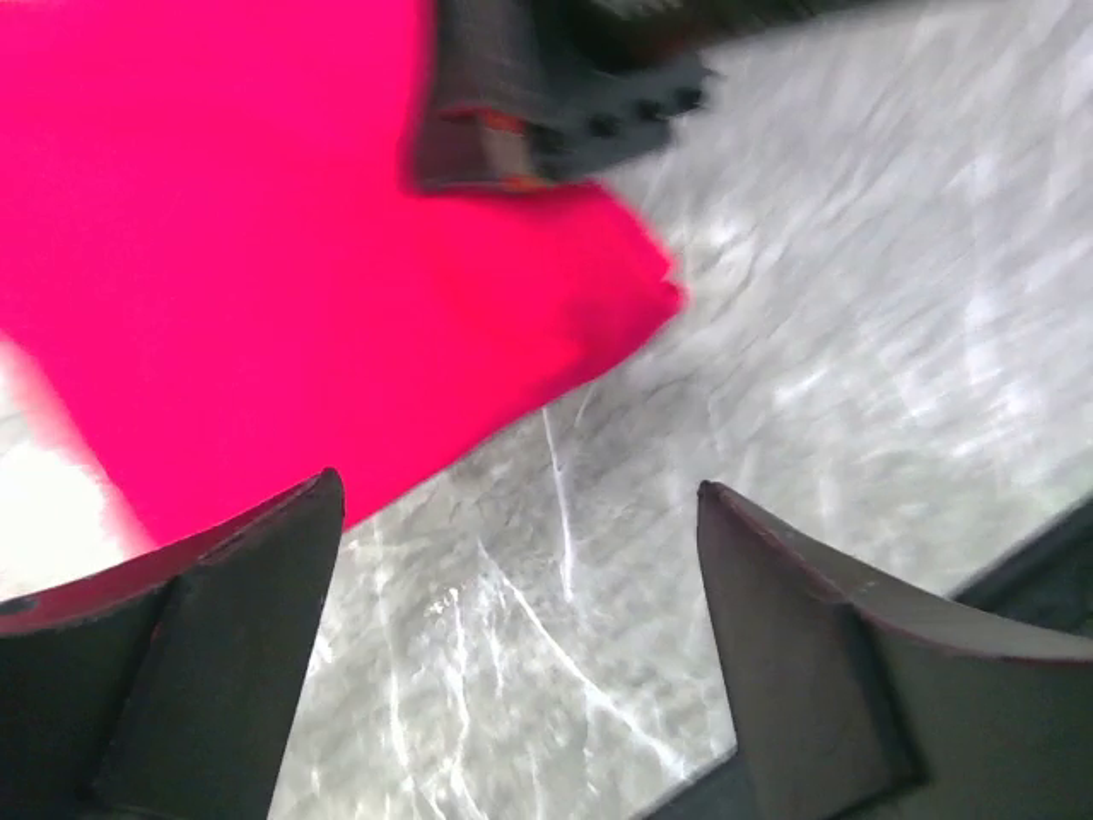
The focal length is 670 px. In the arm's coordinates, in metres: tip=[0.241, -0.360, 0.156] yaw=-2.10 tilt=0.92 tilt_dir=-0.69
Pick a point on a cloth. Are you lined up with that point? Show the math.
Cloth: at (248, 315)
Spot straight below the gripper: (463, 462)
Error right in the image ≈ -0.085 m
Error up in the image ≈ 0.057 m
Image right, in the arm's axes = (cos(yaw), sin(yaw)) = (cos(-2.10), sin(-2.10)) = (-0.505, -0.863)
Image up, in the arm's axes = (-sin(yaw), cos(yaw)) = (0.863, -0.505)
Move = error right · image right + error up · image up = -0.085 · (-0.505, -0.863) + 0.057 · (0.863, -0.505) = (0.092, 0.045) m
Target = tip + move = (0.241, -0.360) + (0.092, 0.045) = (0.333, -0.315) m
Length of the move = √(0.092² + 0.045²) = 0.102 m
Lined up (within 0.02 m)? 0.102 ≥ 0.02, so no
